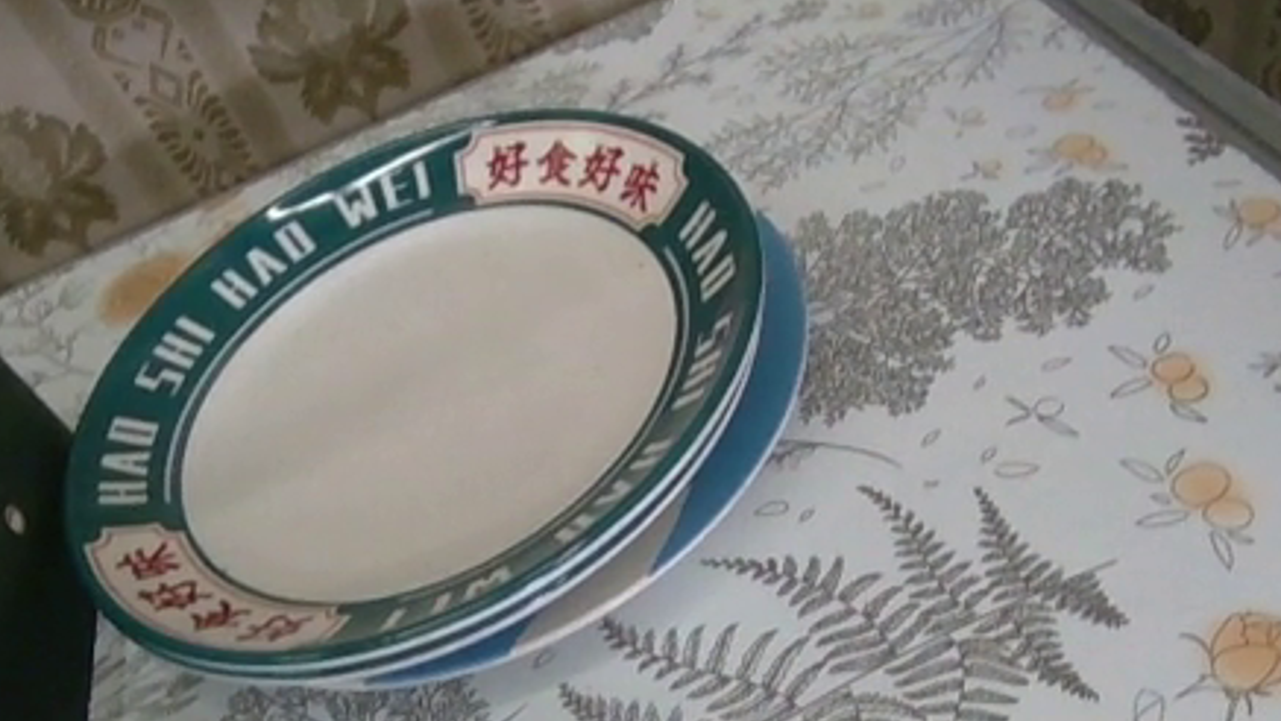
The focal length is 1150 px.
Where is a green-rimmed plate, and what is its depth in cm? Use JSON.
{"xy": [444, 367], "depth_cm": 32.8}
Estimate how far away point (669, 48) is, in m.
0.441
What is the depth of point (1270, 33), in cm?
38.7
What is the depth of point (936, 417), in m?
0.293
